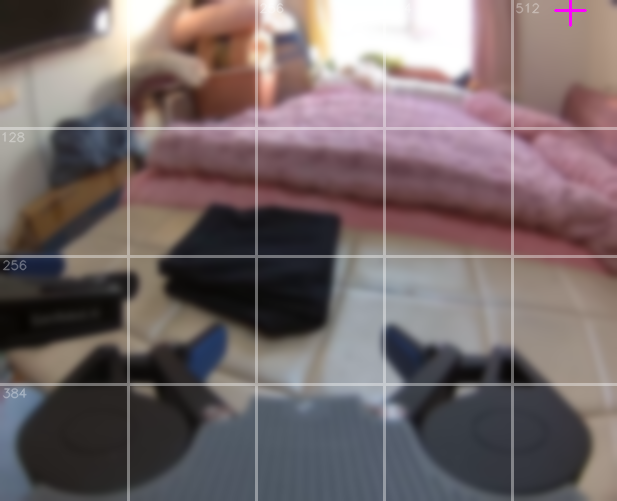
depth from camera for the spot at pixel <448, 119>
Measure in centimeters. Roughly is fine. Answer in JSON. {"result_cm": 128}
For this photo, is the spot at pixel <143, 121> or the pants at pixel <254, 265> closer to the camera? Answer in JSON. {"result": "pants at pixel <254, 265>"}
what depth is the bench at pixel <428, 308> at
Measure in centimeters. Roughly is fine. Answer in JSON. {"result_cm": 36}
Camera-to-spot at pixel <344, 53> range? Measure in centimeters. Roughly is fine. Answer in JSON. {"result_cm": 215}
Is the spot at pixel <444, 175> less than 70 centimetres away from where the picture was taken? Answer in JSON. {"result": true}
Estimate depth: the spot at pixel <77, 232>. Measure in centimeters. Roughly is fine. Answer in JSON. {"result_cm": 105}
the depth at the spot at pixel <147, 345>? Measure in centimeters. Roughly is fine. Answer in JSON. {"result_cm": 32}
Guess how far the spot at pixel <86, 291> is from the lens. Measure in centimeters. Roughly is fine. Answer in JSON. {"result_cm": 12}
